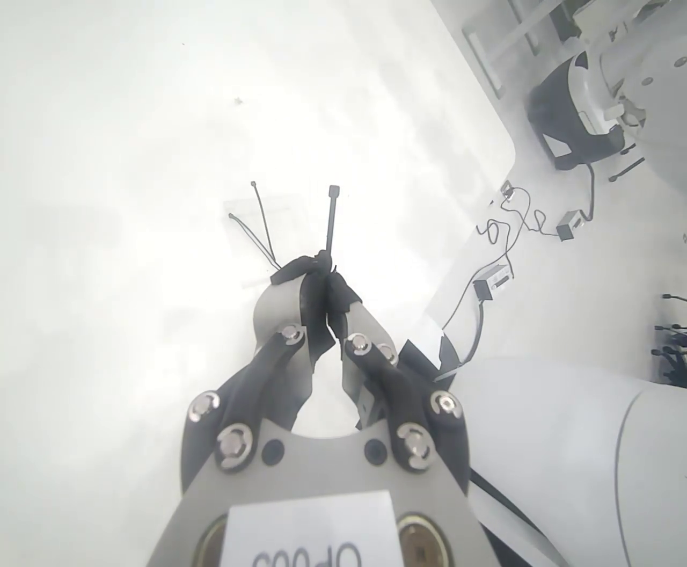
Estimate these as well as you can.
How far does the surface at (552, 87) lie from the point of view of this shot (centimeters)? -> 164.5 cm
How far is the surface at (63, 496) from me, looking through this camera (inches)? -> 8.8 in
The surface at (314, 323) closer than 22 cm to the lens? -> yes
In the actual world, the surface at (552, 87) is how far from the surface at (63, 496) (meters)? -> 2.744 m
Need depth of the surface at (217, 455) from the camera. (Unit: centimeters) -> 5.8 cm
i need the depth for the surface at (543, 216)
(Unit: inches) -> 69.9 in
